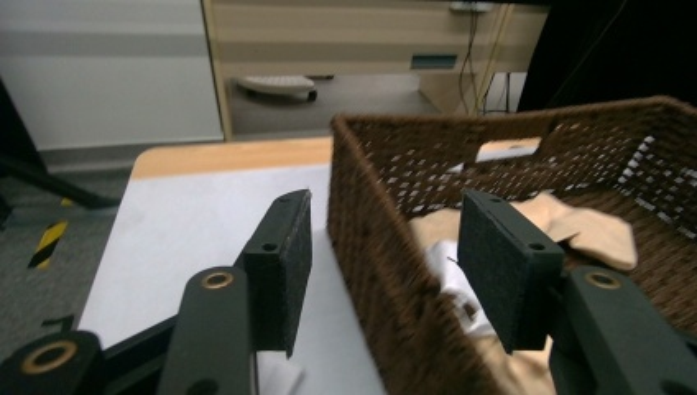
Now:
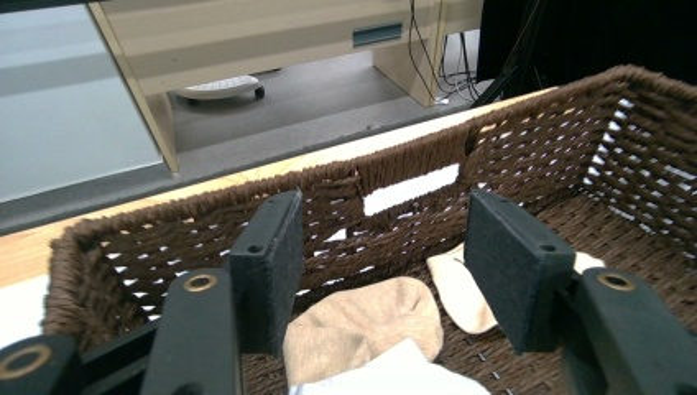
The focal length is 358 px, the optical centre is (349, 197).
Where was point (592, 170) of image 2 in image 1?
[627, 171]
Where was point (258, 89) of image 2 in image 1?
[312, 92]
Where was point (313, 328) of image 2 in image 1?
[434, 223]
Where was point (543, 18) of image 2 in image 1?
[587, 72]
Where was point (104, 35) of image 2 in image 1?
[206, 20]
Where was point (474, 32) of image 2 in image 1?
[519, 74]
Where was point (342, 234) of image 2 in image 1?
[461, 167]
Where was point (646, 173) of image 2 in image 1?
[668, 173]
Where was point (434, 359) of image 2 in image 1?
hidden
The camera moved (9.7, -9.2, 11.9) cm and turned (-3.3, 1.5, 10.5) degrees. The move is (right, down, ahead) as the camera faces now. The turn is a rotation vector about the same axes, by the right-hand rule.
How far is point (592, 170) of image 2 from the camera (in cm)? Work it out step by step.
In image 1: (627, 171)
Lens distortion: small
Corrected for the turn = (627, 171) rotated by (3.3, -1.5, -10.5) degrees = (604, 102)
Disparity in y = 102 - 170 = -68 px
Pixels from centre = 102 - 197 = -95 px
Depth = (focal length * move down - pixels from centre * move ahead) / disparity = (358 * (-9.2) - (-95) * 11.9) / (-68) = (-3293.6 - (-1130.5)) / (-68) = -2163.1 / (-68) = 31.8 cm
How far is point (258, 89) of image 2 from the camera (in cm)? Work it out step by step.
In image 1: (312, 92)
Lens distortion: small
Corrected for the turn = (312, 92) rotated by (3.3, -1.5, -10.5) degrees = (281, 79)
Disparity in x = 281 - 258 = 23 px
Pixels from centre = 281 - 349 = -68 px
Depth = (focal length * move right - pixels from centre * move ahead) / disparity = (358 * 9.7 - (-68) * 11.9) / 23 = (3472.6 - (-809.2)) / 23 = 4281.8 / 23 = 186.2 cm
